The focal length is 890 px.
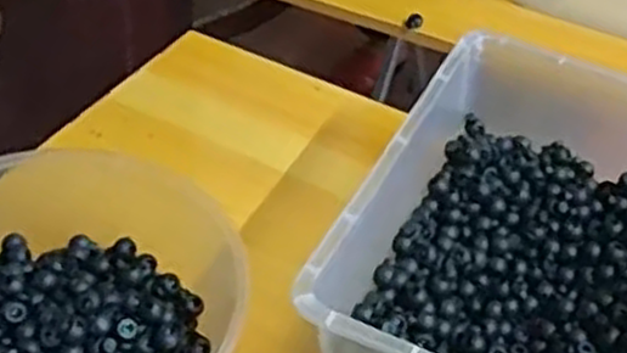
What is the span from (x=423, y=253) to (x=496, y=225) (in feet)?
0.244

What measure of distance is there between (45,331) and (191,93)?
29.5 centimetres

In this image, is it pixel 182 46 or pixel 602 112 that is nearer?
pixel 602 112

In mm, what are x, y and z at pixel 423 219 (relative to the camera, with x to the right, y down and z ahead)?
(77, 30, 622)

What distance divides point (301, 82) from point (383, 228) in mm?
276

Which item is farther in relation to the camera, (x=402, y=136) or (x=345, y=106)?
(x=345, y=106)

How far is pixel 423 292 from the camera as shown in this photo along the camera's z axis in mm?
592

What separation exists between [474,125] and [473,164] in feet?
0.128

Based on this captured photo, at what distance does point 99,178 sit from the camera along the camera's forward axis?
23.96 inches

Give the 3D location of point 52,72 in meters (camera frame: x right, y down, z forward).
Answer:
(-0.252, -0.102, 0.877)

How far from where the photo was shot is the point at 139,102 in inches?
30.40

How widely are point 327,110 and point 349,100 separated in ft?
0.075

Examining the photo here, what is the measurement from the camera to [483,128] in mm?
672

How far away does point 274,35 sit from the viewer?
1665mm

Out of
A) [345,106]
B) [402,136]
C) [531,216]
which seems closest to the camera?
[402,136]

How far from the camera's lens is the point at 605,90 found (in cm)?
63.5

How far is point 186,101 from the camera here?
2.578 feet

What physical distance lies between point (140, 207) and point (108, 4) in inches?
14.78

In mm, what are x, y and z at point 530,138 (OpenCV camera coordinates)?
(164, -29, 664)

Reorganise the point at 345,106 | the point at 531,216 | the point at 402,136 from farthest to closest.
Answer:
the point at 345,106 → the point at 531,216 → the point at 402,136

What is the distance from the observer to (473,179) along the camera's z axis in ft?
2.108

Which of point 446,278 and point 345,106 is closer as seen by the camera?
point 446,278

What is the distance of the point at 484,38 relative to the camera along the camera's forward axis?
0.641m
